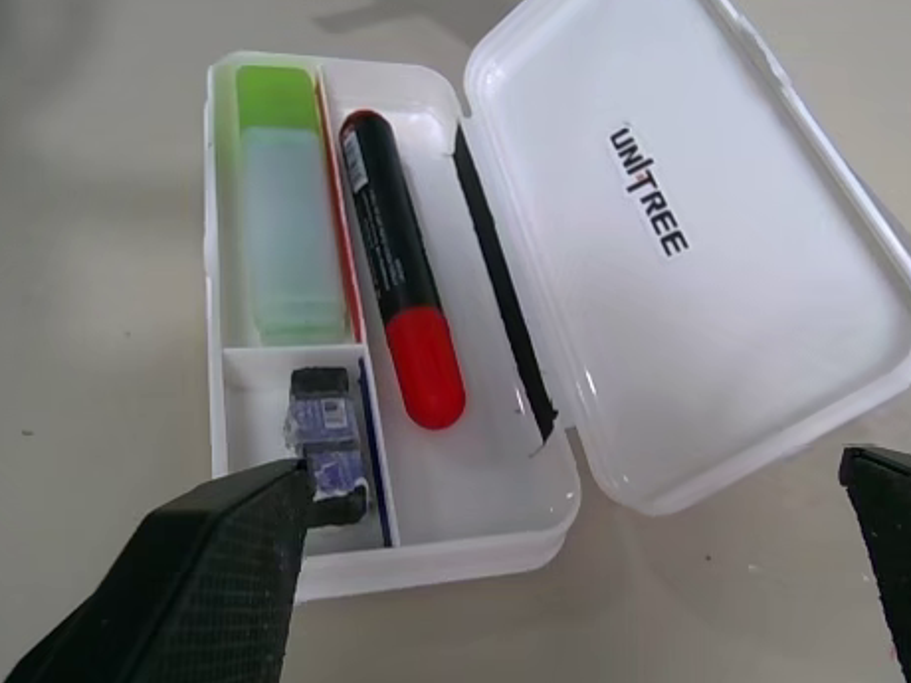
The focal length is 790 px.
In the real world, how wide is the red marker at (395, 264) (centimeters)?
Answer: Approx. 1.7cm
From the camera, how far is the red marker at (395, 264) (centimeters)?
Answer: Approx. 22.6cm
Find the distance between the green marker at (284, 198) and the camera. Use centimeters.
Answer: Approx. 24.4cm
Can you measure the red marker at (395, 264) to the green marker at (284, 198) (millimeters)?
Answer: Approx. 48mm
